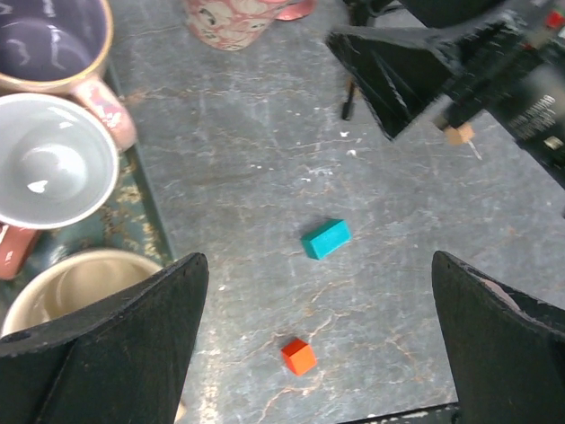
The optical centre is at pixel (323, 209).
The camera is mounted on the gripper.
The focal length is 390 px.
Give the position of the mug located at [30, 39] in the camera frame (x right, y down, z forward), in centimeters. (-22.6, -13.1, 29.6)
